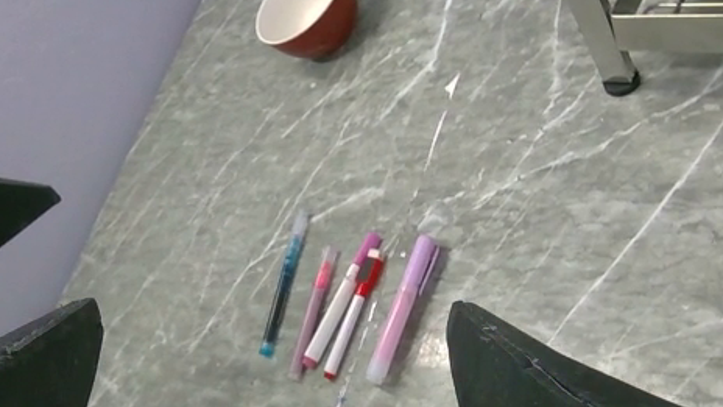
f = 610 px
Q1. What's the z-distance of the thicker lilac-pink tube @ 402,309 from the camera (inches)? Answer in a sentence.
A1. The distance between the lens and the thicker lilac-pink tube @ 402,309 is 17.8 inches.

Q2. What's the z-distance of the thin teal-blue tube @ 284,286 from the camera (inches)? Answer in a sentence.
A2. The distance between the lens and the thin teal-blue tube @ 284,286 is 22.1 inches.

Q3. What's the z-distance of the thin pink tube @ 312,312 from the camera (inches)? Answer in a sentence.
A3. The distance between the lens and the thin pink tube @ 312,312 is 20.6 inches.

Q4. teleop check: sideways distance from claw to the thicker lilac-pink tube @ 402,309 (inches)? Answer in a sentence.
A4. Relative to the jaws, the side-to-side position of the thicker lilac-pink tube @ 402,309 is 3.4 inches right.

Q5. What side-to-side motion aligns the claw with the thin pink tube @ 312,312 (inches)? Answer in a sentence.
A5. The arm's lateral step to align the jaws with the thin pink tube @ 312,312 is 0.8 inches right.

